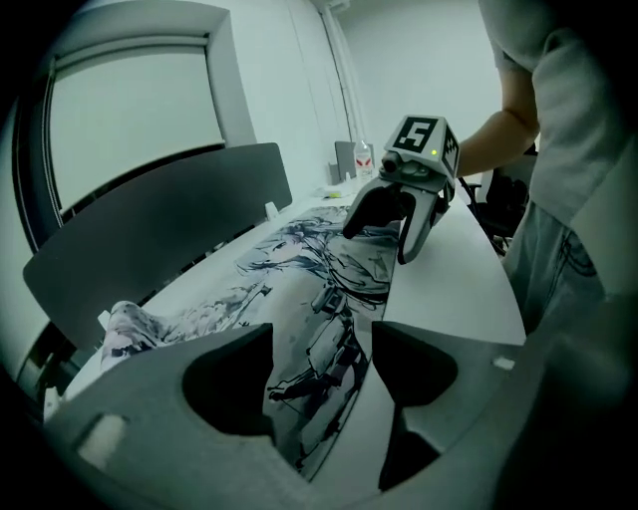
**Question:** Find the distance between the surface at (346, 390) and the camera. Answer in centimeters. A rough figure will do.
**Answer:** 9 cm

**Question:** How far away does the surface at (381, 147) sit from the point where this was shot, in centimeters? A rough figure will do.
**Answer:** 124 cm

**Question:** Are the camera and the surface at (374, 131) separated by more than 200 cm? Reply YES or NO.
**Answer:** NO

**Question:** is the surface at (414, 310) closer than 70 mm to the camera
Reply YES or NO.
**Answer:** NO

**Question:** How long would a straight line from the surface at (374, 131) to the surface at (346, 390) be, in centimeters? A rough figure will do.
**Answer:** 176 cm

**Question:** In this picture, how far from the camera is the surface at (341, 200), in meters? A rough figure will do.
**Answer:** 0.52 m

